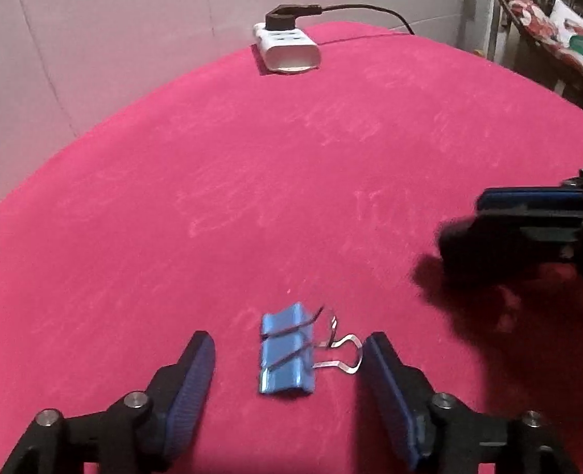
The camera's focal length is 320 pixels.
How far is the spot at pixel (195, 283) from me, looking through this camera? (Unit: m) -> 0.147
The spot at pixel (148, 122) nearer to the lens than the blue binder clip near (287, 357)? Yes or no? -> No.
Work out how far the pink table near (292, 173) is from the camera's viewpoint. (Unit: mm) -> 193
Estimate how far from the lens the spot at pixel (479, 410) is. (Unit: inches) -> 4.0
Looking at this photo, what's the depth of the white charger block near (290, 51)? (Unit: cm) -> 28.1
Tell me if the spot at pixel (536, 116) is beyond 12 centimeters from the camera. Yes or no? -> Yes.
